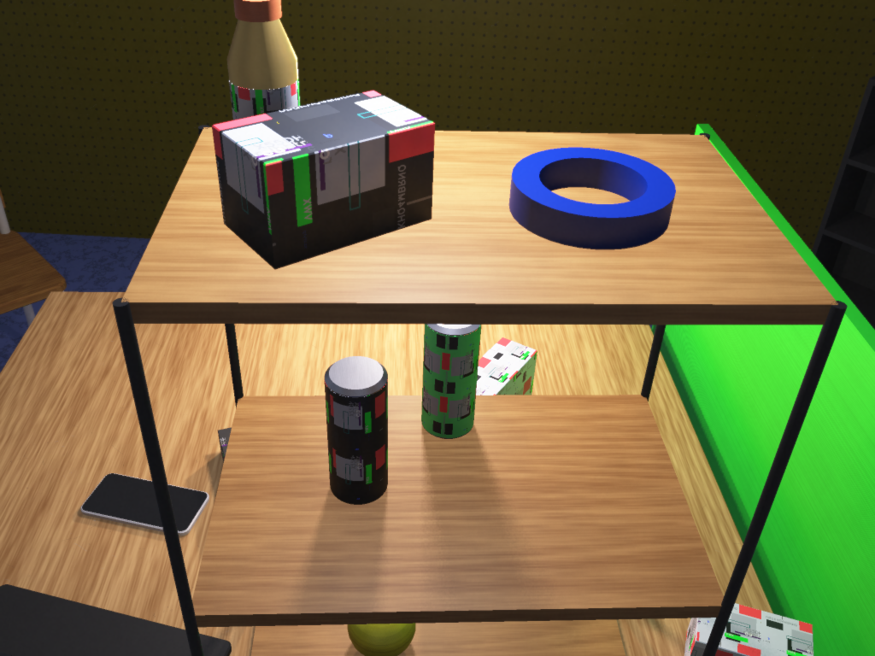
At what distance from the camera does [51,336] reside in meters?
1.464

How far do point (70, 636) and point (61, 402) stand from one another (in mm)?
457

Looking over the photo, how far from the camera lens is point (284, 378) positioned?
139.2 cm

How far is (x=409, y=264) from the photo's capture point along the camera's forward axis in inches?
21.08

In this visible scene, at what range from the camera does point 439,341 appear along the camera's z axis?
2.503 feet

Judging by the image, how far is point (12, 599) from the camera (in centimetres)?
101.1

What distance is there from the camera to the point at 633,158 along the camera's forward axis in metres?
0.626

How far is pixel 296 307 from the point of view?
497mm

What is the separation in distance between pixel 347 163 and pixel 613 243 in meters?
0.182

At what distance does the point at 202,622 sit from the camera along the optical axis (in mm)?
663

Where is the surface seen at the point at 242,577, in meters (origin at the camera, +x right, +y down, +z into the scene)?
(-0.160, 0.205, 0.688)

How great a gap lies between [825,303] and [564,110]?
8.943 feet

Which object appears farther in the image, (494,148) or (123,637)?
(123,637)

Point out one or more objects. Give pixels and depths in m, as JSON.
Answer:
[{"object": "phone", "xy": [141, 503], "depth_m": 1.147}]

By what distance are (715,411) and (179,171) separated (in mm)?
2560

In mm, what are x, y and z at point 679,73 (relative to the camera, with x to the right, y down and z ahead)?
(870, -916, 3016)

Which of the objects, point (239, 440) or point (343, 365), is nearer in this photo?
point (343, 365)

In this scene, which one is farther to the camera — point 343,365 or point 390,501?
point 390,501
